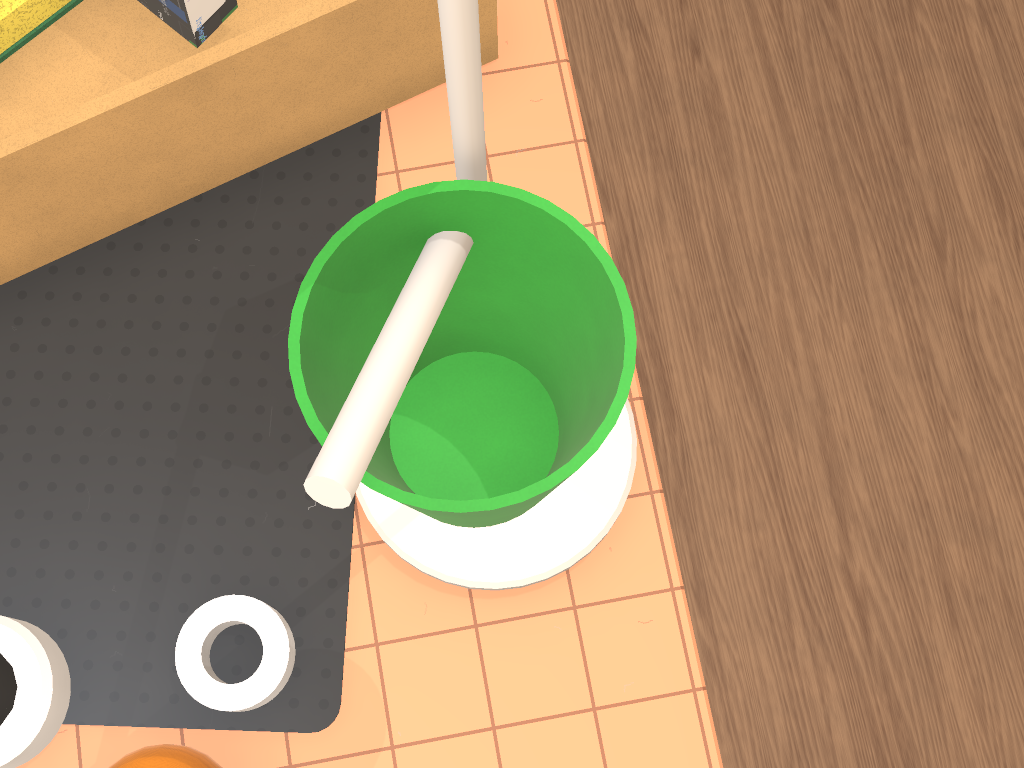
Q: Width of the roll of tape please. Answer in inches. Just the number.
A: 2.4
Q: what depth is the roll of tape at
Answer in inches. Just the number.
A: 26.1
